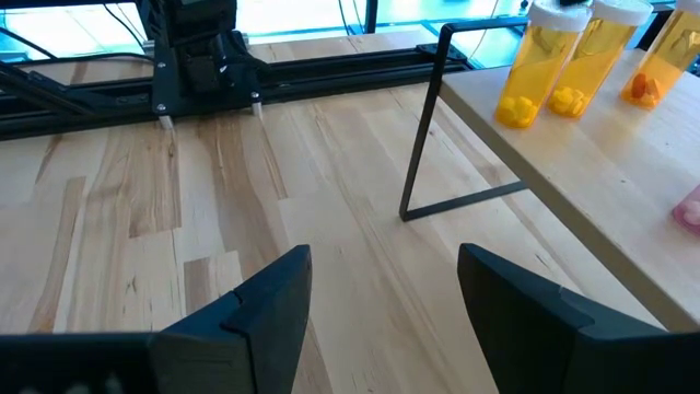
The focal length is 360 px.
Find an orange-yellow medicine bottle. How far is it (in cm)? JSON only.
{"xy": [558, 23], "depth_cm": 16.0}
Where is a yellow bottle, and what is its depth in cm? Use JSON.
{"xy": [674, 49], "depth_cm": 20.5}
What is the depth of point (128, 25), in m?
0.591
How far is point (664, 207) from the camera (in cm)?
16.4
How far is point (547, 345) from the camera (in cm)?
6.5
